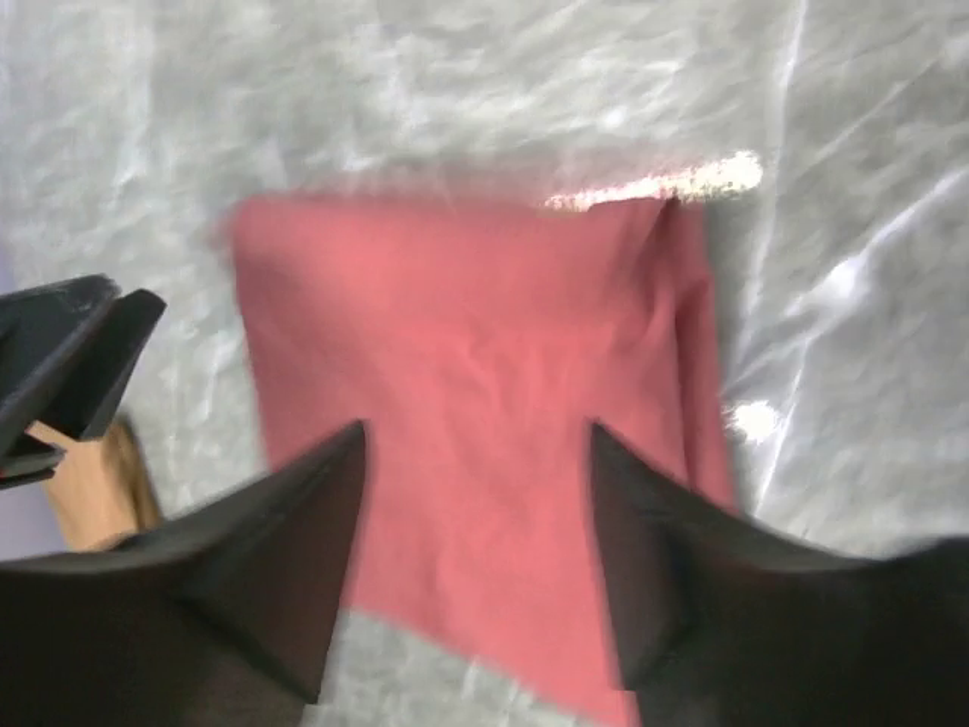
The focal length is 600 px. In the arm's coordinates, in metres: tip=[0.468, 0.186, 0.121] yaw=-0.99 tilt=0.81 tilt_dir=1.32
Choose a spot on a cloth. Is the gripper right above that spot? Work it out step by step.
Cloth: pixel (476, 329)
Where the gripper would land: (634, 345)
Error right in the picture ≈ -0.077 m
Error up in the picture ≈ -0.006 m (measured parallel to the ground, though from here the point appears above the landing spot)
Picture right, in the arm's axes = (cos(yaw), sin(yaw)) = (cos(-0.99), sin(-0.99)) = (0.549, -0.836)
Picture up, in the arm's axes = (-sin(yaw), cos(yaw)) = (0.836, 0.549)
Move = error right × picture right + error up × picture up = -0.077 × (0.549, -0.836) + (-0.006) × (0.836, 0.549) = (-0.047, 0.061) m
New position = tip + move = (0.468, 0.186) + (-0.047, 0.061) = (0.421, 0.247) m
Length of the move = √((-0.047)² + 0.061²) = 0.077 m
Lined up (within 0.02 m)? 0.077 ≥ 0.02, so no
